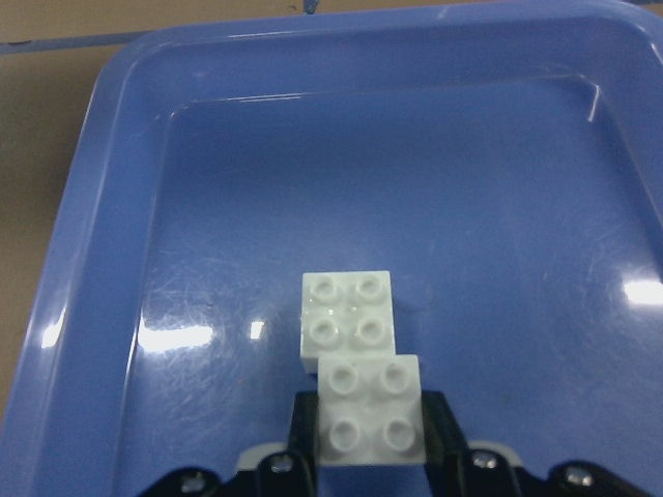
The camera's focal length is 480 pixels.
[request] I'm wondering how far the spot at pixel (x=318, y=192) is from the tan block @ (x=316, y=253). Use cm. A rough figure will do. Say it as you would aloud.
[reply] Not in this picture
[request] Locate the resting block with one point.
[reply] (x=347, y=318)
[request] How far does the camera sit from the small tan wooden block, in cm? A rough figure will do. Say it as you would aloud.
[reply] Can't see any small tan wooden block
[request] Find the depth of the spot at pixel (x=416, y=245). Use cm. A rough figure will do. Say it as you would aloud.
[reply] Twenty centimetres
[request] Can you tell how far the spot at pixel (x=311, y=45) is from the camera, in cm? A rough figure will do. Say it as you would aloud.
[reply] Twenty-three centimetres
